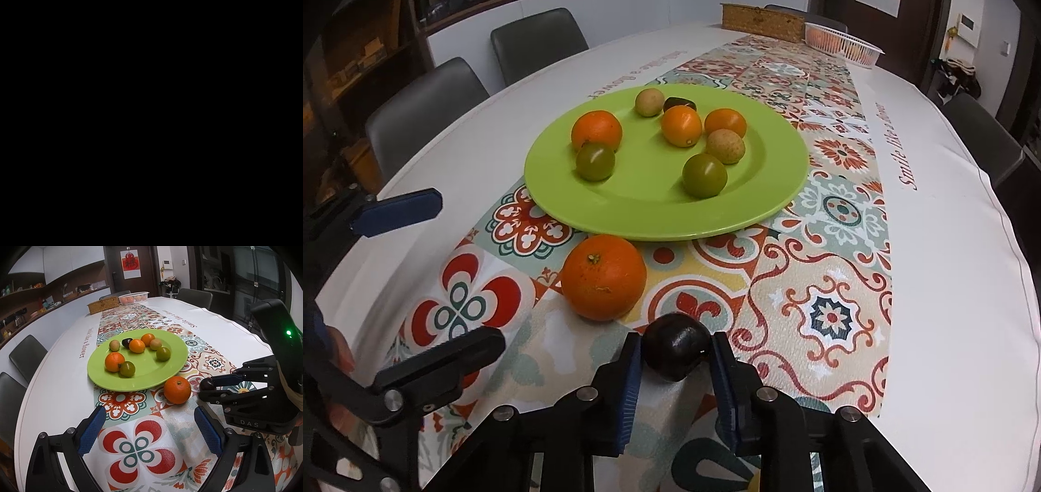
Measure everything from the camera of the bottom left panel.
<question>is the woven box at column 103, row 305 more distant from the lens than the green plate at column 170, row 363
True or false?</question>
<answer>true</answer>
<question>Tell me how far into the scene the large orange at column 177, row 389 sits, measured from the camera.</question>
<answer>The z-distance from the camera to the large orange at column 177, row 389 is 149 millimeters.</answer>
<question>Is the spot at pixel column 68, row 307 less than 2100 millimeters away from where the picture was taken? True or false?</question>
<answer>true</answer>
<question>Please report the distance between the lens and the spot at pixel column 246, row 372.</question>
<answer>The spot at pixel column 246, row 372 lies at roughly 122 millimeters from the camera.</answer>
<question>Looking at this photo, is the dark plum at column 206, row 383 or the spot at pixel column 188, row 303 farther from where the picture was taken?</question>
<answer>Between the dark plum at column 206, row 383 and the spot at pixel column 188, row 303, the object deeper in the scene is the spot at pixel column 188, row 303.</answer>
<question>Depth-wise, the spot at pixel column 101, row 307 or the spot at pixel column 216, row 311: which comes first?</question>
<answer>Comparing the spot at pixel column 101, row 307 and the spot at pixel column 216, row 311, the smaller distance from the camera belongs to the spot at pixel column 101, row 307.</answer>
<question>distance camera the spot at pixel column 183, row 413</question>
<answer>In camera coordinates, the spot at pixel column 183, row 413 has a depth of 154 millimeters.</answer>
